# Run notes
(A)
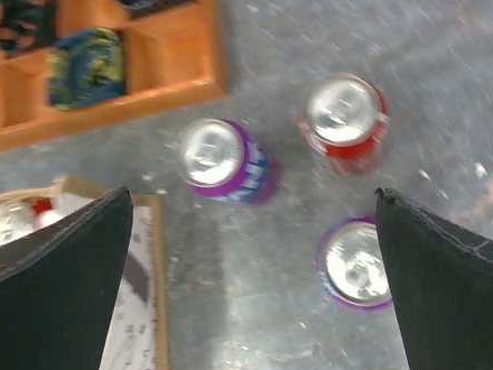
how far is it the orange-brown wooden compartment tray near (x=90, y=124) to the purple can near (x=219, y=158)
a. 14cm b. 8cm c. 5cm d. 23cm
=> d
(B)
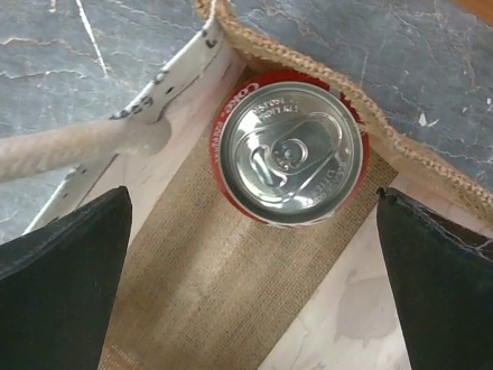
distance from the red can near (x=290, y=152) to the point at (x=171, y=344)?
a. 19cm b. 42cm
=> a
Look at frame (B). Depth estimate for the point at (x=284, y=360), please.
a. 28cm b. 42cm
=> a
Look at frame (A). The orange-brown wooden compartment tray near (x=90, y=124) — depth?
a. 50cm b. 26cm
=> a
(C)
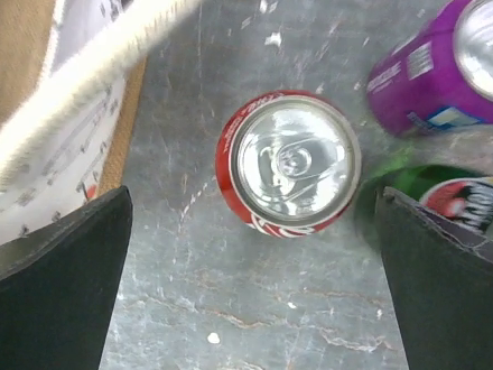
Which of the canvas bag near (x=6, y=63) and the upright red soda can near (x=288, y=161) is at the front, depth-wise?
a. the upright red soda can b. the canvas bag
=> a
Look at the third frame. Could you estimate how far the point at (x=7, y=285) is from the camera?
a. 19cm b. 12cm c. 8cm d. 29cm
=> c
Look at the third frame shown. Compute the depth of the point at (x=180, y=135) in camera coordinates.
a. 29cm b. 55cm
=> a
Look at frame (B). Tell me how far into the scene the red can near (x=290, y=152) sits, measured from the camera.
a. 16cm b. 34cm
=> a
